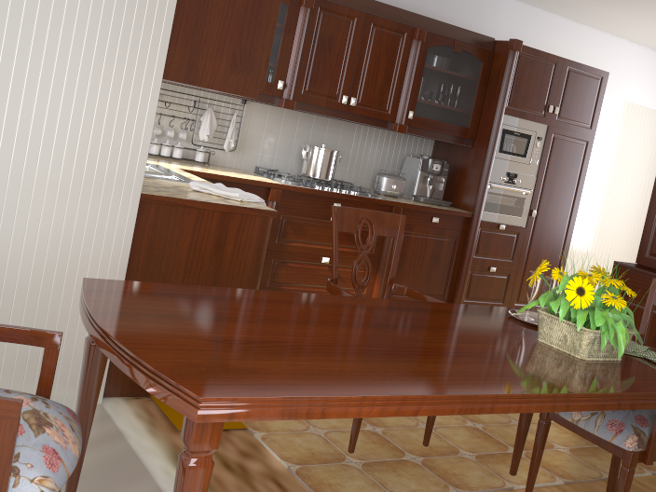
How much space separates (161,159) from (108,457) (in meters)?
2.36

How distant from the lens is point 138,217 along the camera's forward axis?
3.21m

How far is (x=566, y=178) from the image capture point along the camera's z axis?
609 centimetres

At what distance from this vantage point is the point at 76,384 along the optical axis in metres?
3.10

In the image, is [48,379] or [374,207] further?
[374,207]

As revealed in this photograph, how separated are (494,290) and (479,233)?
47cm

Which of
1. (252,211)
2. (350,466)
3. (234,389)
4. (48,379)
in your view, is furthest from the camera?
(252,211)

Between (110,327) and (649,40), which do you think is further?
(649,40)

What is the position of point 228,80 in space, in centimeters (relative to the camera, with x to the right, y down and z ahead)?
(-40, -66, 328)

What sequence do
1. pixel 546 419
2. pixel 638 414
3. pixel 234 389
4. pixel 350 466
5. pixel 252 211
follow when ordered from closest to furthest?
pixel 234 389 → pixel 638 414 → pixel 546 419 → pixel 350 466 → pixel 252 211

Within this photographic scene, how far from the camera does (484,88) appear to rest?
565cm

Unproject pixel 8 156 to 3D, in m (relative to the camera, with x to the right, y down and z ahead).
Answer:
(-0.97, -0.28, 2.54)

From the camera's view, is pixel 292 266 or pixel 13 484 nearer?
pixel 13 484

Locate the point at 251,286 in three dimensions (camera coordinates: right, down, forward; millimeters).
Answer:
(-324, 169, 3522)

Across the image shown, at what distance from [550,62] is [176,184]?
321cm

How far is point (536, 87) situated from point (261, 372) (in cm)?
471

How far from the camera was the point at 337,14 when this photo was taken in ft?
16.3

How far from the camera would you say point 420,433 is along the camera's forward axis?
11.7 ft

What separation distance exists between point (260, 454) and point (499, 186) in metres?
3.27

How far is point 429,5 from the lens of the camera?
19.1 ft

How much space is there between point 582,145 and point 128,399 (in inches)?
161

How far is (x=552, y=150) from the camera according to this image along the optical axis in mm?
5956

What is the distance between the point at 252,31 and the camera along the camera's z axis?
129 inches
